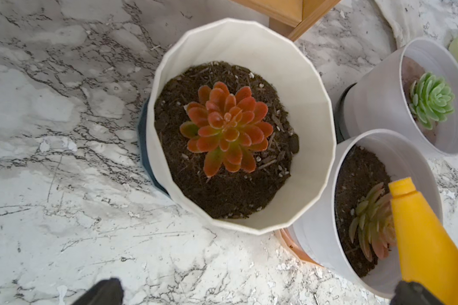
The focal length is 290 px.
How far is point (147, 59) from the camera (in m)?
0.298
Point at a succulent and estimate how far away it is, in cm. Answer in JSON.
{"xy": [226, 130], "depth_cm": 20.2}
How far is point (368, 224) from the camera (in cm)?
26.1
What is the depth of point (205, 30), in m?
0.193
